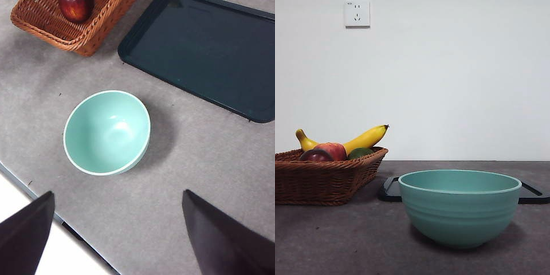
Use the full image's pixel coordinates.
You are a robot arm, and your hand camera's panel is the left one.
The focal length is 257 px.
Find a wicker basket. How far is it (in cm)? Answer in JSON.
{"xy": [53, 26], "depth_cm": 50.9}
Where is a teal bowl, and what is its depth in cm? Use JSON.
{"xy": [107, 132], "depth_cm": 38.7}
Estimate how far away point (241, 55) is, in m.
0.374
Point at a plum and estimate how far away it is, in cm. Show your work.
Location: (75, 9)
Endpoints: (61, 12), (91, 12)
Size in pixels = 91 − 61 = 30 px
Physical size ≈ 5.6 cm
Distance from the camera = focal length × physical size ÷ size in pixels = 257 × 5.6 ÷ 30 = 48.0 cm
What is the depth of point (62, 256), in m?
0.347
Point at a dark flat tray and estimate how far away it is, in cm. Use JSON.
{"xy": [216, 52], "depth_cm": 38.8}
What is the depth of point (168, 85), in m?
0.397
